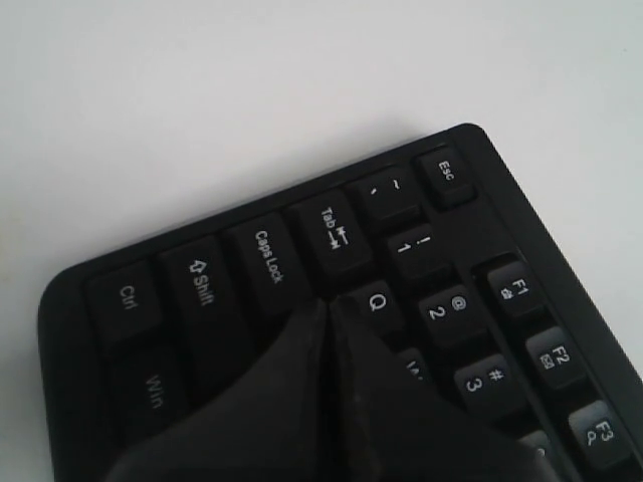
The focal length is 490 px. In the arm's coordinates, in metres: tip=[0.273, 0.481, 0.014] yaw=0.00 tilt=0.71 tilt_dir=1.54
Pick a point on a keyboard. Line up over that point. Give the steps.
Keyboard: at (201, 290)
Going straight down, the gripper lands at: (322, 367)
Gap right in the image ≈ -0.033 m
Gap up in the image ≈ 0.017 m
Image right, in the arm's axes = (cos(yaw), sin(yaw)) = (cos(0.00), sin(0.00)) = (1.000, 0.000)
Image up, in the arm's axes = (-sin(yaw), cos(yaw)) = (0.000, 1.000)
Move = gap right × image right + gap up × image up = -0.033 × (1.000, 0.000) + 0.017 × (0.000, 1.000) = (-0.033, 0.017) m
Goal = tip + move = (0.273, 0.481) + (-0.033, 0.017) = (0.240, 0.498) m
Distance to move = √((-0.033)² + 0.017²) = 0.037 m
Lined up before moving (within 0.02 m)? 0.037 ≥ 0.02, so no
